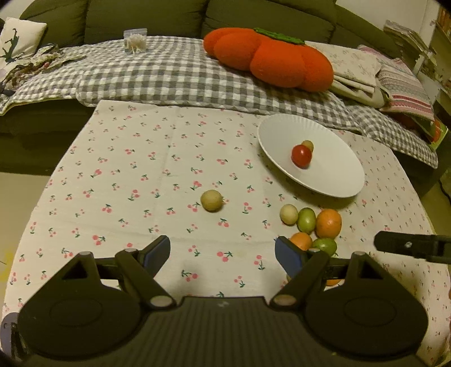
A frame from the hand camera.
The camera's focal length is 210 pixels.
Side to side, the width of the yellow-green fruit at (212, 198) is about 0.027 metres.
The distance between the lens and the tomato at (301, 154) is 0.334 metres.
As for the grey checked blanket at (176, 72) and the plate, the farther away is the grey checked blanket.
